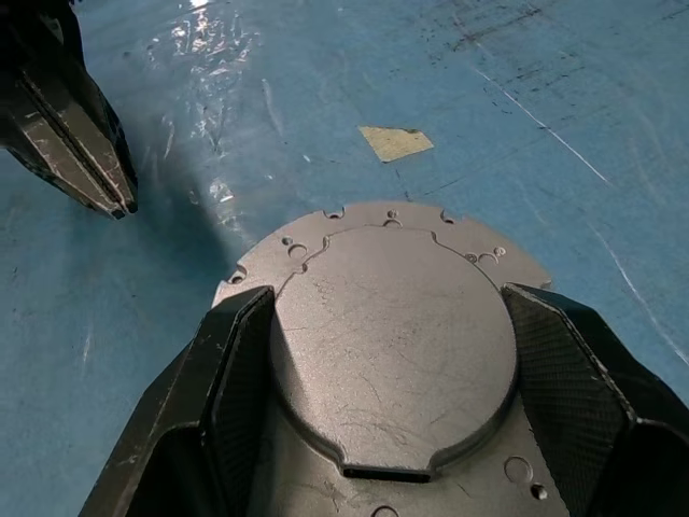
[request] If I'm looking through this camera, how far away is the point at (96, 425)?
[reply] About 14.4 cm from the camera.
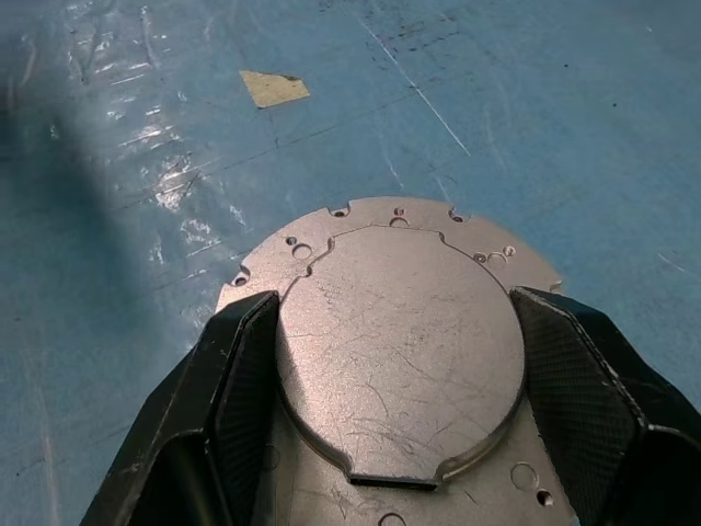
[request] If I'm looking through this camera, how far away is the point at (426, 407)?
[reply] About 8.2 cm from the camera.
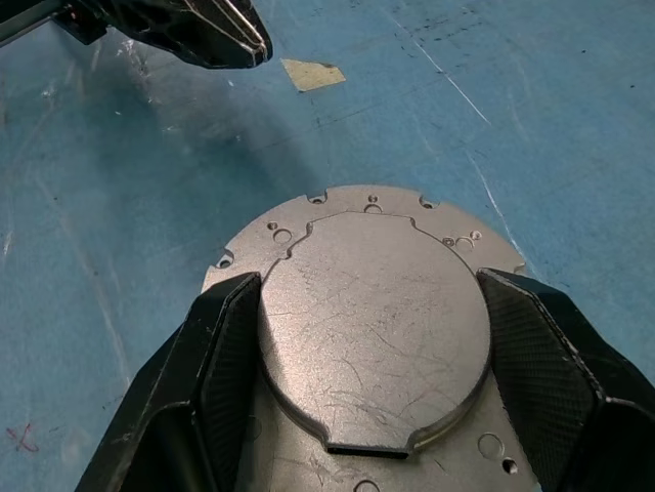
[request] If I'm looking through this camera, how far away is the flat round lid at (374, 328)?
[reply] About 8.9 cm from the camera.
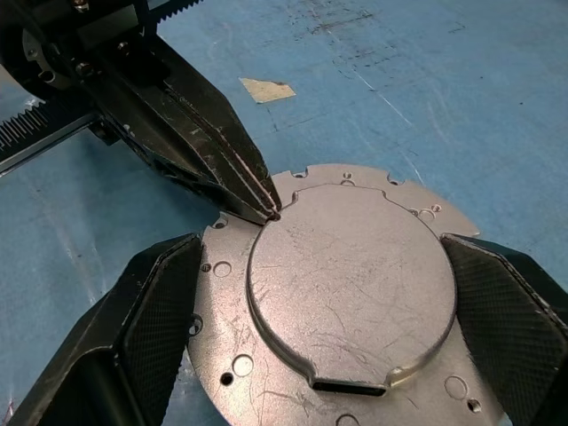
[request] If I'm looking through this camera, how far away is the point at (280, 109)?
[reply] About 19.9 cm from the camera.
